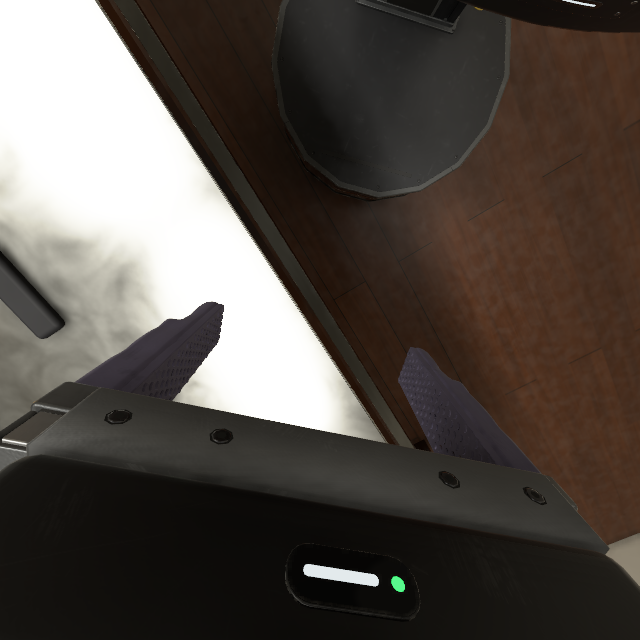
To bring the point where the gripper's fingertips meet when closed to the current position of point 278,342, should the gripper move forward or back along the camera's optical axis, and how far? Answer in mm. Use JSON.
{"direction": "forward", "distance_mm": 123}

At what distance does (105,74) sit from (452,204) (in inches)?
43.05

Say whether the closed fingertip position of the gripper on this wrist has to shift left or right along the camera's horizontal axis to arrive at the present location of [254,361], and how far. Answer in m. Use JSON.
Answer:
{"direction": "left", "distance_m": 0.063}

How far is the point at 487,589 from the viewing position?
0.047 meters

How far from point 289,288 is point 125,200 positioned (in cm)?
15.9

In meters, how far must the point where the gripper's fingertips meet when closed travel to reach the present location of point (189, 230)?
0.171

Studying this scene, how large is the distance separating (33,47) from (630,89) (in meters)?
1.534

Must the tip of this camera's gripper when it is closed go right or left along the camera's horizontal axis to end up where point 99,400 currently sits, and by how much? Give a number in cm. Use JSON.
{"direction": "left", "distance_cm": 4.4}

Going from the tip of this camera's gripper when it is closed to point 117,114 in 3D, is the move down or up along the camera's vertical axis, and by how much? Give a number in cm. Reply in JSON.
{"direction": "up", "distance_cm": 17.7}

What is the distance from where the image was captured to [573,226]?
1131mm

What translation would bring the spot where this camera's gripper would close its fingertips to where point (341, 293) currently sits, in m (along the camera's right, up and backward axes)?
(0.086, 0.116, -1.010)

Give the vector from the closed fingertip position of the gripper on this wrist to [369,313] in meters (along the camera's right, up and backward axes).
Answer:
(0.198, 0.040, -1.037)

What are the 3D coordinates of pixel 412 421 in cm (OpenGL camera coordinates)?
(41.2, -45.2, -138.2)

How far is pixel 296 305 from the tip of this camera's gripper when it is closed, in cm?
11.7

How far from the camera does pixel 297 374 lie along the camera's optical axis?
320mm

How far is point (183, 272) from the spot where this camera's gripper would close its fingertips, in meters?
0.168

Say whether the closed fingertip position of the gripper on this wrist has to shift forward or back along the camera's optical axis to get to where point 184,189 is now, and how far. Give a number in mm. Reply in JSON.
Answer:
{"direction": "forward", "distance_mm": 78}

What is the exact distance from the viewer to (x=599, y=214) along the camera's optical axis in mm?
1119

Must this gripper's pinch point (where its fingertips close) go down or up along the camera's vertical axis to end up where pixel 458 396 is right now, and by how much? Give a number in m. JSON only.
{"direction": "down", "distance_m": 0.019}

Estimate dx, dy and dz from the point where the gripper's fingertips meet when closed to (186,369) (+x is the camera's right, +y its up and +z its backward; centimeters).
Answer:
(-5.3, -0.6, 5.4)
